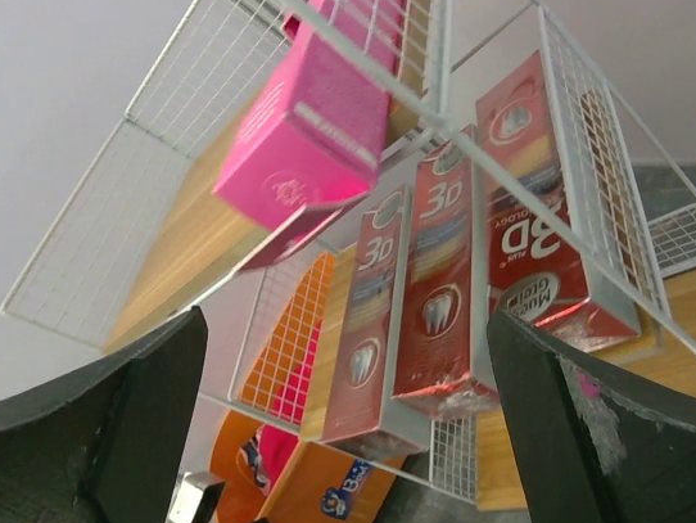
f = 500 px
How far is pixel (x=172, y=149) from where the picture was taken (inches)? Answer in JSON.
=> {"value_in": 17.6}
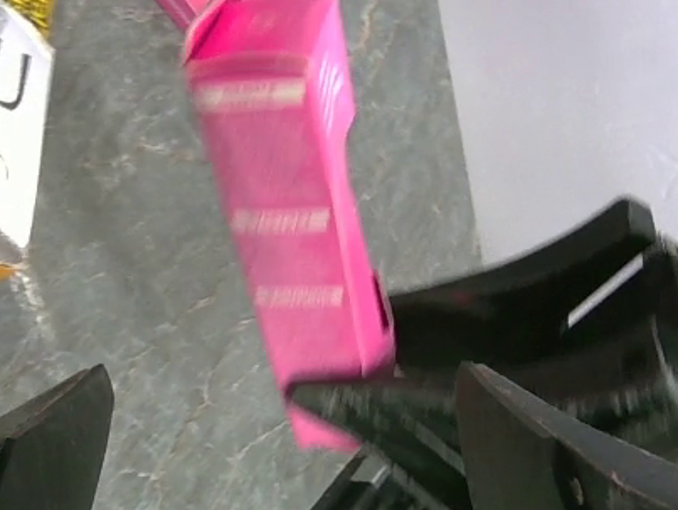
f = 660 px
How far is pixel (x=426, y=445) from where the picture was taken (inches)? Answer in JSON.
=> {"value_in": 8.5}
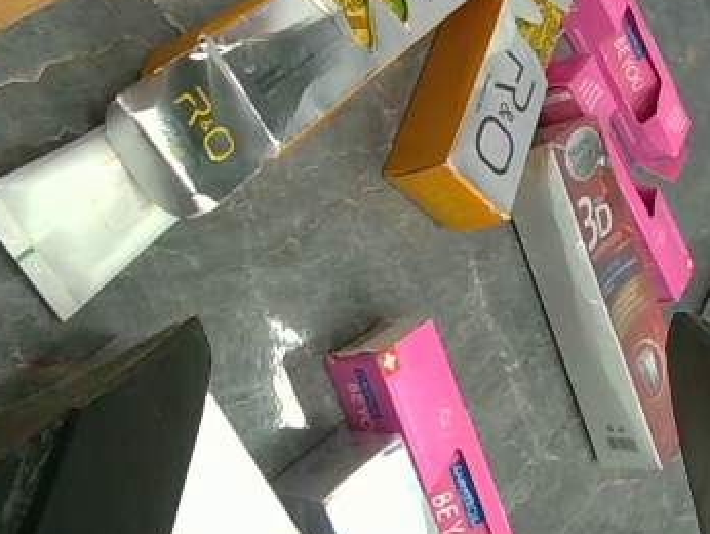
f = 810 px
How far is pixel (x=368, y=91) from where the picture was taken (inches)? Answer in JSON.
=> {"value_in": 14.7}
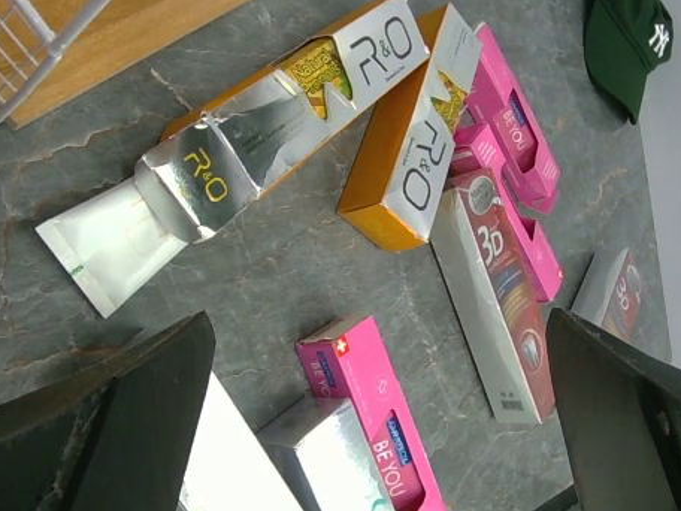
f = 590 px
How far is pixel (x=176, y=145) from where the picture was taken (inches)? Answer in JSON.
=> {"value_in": 10.4}
